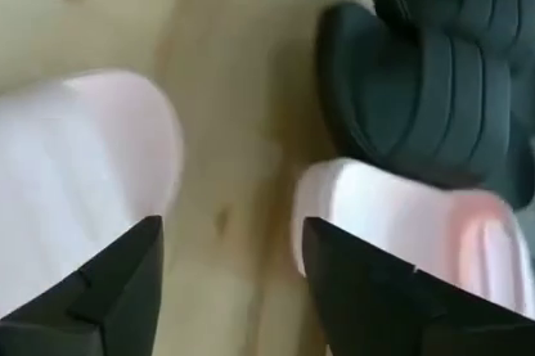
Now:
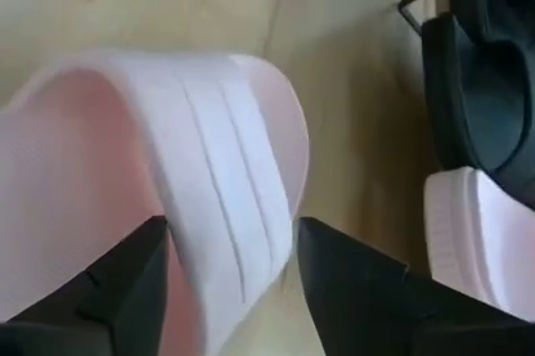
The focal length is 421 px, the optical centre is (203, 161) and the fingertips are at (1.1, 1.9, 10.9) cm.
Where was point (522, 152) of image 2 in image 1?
[410, 137]
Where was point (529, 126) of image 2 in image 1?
[419, 111]
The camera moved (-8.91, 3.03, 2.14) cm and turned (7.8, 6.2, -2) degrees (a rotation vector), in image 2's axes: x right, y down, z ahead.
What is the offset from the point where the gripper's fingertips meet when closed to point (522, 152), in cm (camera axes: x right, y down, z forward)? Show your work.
In image 1: (410, 137)
Lens distortion: small
Corrected for the turn = (410, 137) rotated by (-7.8, -6.2, 2) degrees = (356, 200)
Shift in x = 356 − 522 = -166 px
Pixels from centre = 356 − 203 = 153 px
Depth = (focal length × move right − pixels from centre × move ahead) ÷ shift = (421 × (-8.91) − 153 × 2.14) ÷ (-166) = (-3751.11 − 327.42) ÷ (-166) = -4078.53 ÷ (-166) = 24.6 cm
Right of the camera ≈ 18.9 cm
Down from the camera ≈ -0.6 cm
Offset = (right, down, depth) − fingertips = (18.9, -0.6, 24.6) − (1.1, 1.9, 10.9) = (17.8, -2.5, 13.7) cm
Would closing now pinch that exact spot? no
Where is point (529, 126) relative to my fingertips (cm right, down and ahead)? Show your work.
In image 1: (419, 111)
Lens distortion: small
Corrected for the turn = (419, 111) rotated by (-7.8, -6.2, 2) degrees = (364, 176)
Shift in x = 364 − 529 = -165 px
Pixels from centre = 364 − 203 = 161 px
Depth = (focal length × move right − pixels from centre × move ahead) ÷ shift = (421 × (-8.91) − 161 × 2.14) ÷ (-165) = (-3751.11 − 344.54) ÷ (-165) = -4095.65 ÷ (-165) = 24.8 cm
Right of the camera ≈ 19.5 cm
Down from the camera ≈ -2.1 cm
Offset = (right, down, depth) − fingertips = (19.5, -2.1, 24.8) − (1.1, 1.9, 10.9) = (18.4, -4.0, 13.9) cm
Would closing now pinch that exact spot? no
